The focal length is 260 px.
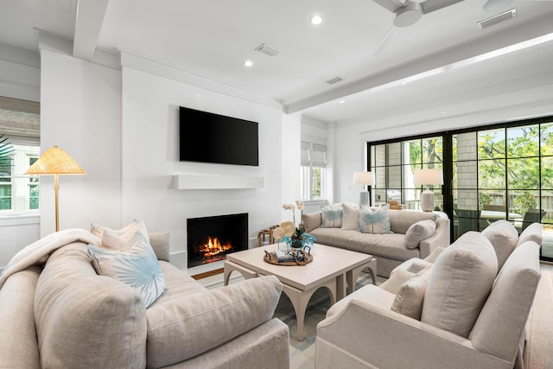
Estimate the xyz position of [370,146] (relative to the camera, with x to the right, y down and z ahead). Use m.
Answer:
(2.04, -0.83, 5.66)

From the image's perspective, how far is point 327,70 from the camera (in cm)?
340

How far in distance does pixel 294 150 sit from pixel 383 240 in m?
2.35

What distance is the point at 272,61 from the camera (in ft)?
10.4

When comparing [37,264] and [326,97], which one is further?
[326,97]

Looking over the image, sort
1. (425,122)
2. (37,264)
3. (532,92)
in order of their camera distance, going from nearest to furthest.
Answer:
1. (37,264)
2. (532,92)
3. (425,122)

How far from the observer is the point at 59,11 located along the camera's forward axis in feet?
7.48

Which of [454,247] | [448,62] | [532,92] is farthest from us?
[532,92]

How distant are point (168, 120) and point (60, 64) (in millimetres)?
1147

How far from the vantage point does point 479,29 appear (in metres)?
2.51

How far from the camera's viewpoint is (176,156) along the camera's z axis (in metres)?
3.36

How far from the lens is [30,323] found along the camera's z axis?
0.82 m

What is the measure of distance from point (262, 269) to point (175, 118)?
2.24 meters

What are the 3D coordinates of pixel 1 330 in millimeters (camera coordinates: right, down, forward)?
(-753, 400, 712)

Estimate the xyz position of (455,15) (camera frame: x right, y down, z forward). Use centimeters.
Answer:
(158, -149, 229)

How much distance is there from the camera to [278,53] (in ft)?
9.70

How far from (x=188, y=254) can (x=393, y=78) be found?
3.50 metres

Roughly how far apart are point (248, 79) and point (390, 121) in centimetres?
301

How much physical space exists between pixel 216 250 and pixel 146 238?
2.13 metres

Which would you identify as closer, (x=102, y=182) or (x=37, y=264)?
(x=37, y=264)

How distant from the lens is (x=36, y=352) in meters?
0.72

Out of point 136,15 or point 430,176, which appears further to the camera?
point 430,176

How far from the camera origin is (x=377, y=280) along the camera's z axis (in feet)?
10.4
